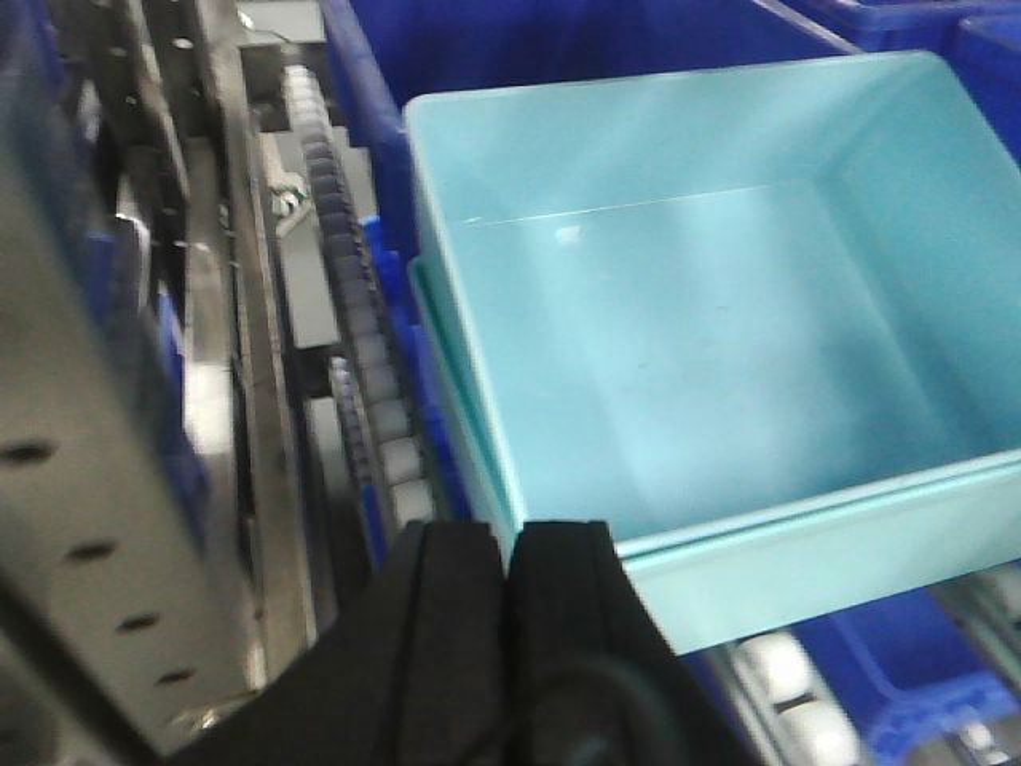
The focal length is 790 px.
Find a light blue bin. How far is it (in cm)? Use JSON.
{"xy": [721, 296], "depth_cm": 45.8}
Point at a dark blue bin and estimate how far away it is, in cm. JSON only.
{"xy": [983, 55], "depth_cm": 57.8}
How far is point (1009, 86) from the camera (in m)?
0.56
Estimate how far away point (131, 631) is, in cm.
27.2
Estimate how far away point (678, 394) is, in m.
0.43
